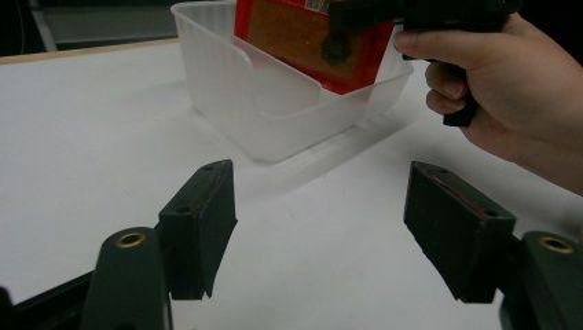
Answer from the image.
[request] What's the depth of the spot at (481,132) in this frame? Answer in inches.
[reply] approx. 9.4 in
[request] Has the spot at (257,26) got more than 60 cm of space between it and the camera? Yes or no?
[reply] no
